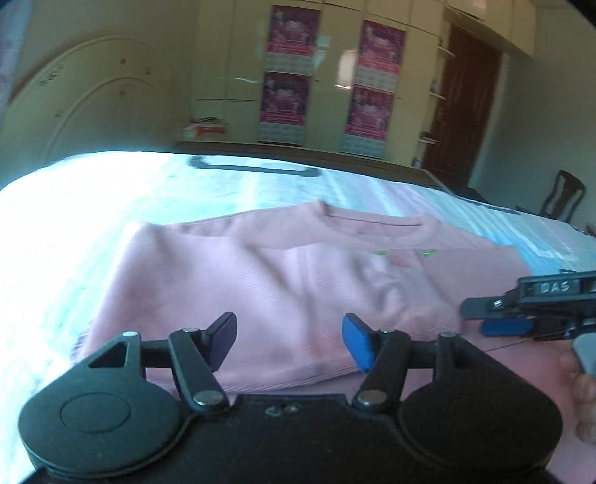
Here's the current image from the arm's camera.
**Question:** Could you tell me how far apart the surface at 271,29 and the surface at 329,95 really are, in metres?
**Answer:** 0.795

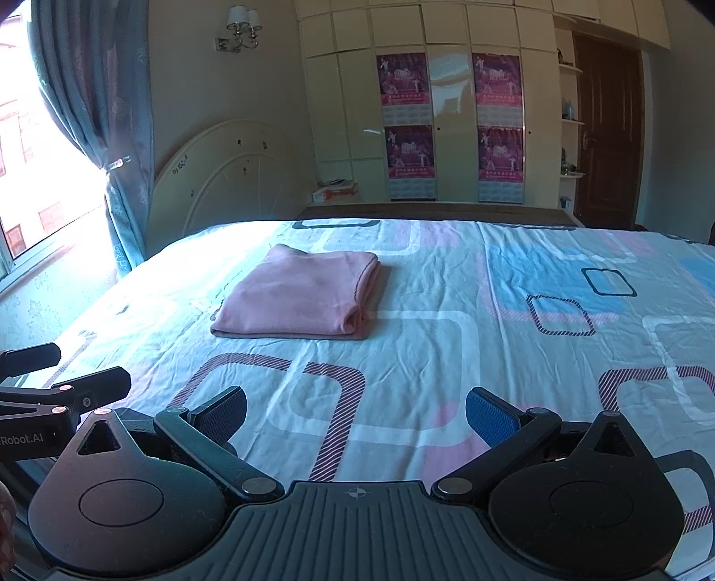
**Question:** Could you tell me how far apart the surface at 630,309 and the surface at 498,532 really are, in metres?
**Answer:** 0.634

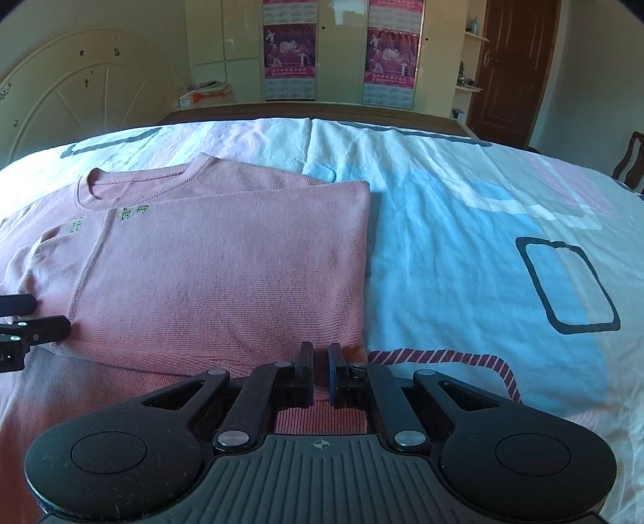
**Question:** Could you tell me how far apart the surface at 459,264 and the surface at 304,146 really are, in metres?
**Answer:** 0.236

